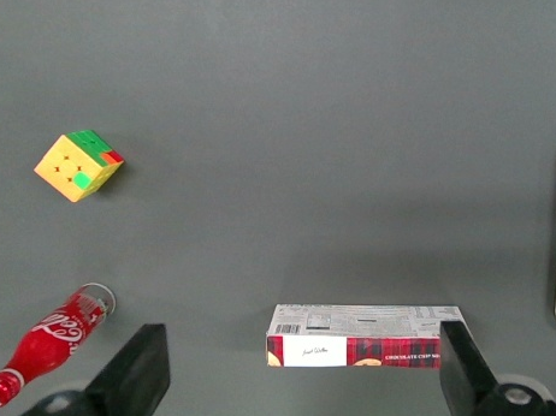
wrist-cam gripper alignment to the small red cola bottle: 288 mm to the left and 172 mm down.
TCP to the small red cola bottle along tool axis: 295 mm.
